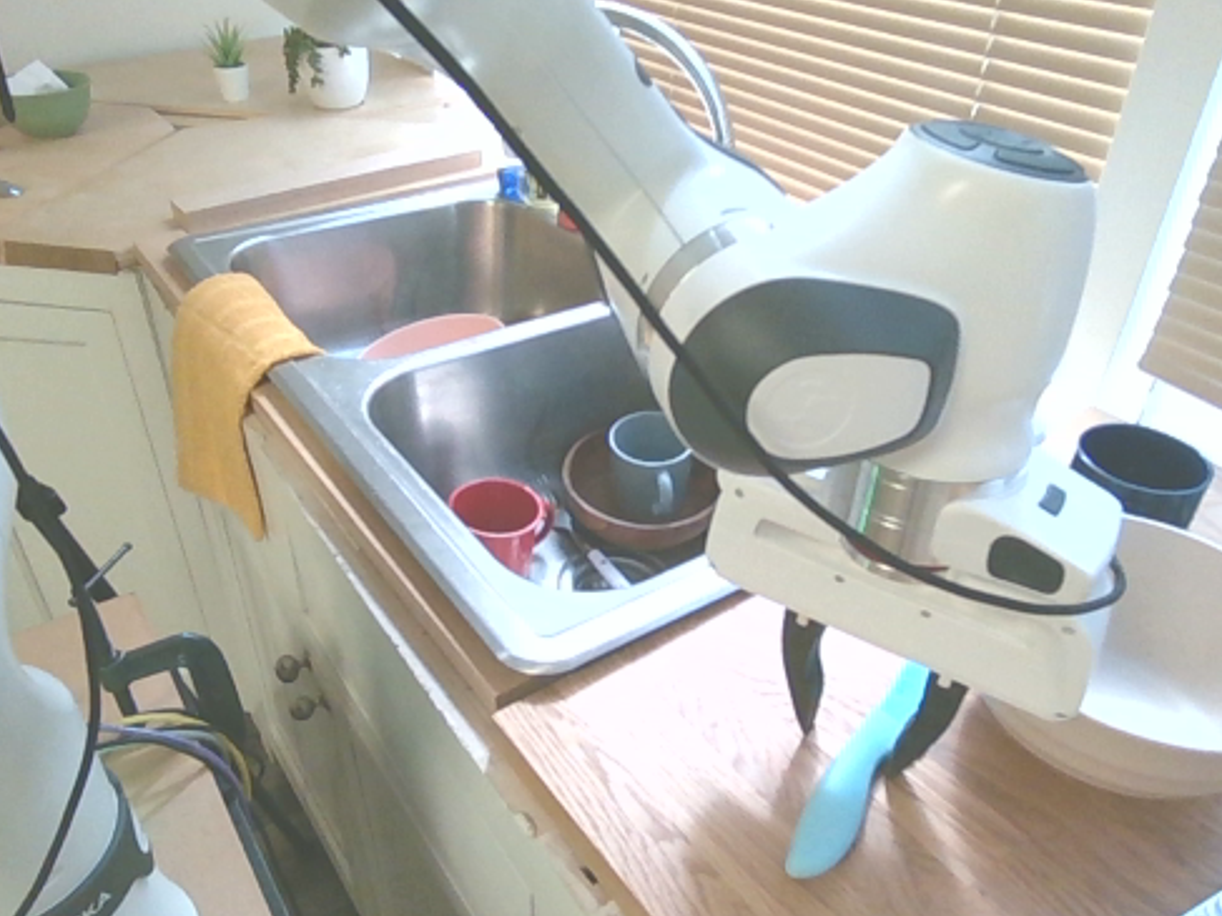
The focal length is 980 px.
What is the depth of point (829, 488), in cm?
45.9
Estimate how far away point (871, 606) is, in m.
0.493
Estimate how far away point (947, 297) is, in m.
0.361
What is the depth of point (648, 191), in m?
0.433
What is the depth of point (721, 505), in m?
0.522
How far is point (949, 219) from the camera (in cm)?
35.1
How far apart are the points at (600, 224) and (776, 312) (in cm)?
12.8
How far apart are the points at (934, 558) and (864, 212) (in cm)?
16.0
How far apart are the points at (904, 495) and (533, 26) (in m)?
0.242
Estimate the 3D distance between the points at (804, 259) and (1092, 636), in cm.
21.3
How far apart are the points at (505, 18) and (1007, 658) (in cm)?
35.3
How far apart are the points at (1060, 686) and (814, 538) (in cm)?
12.9
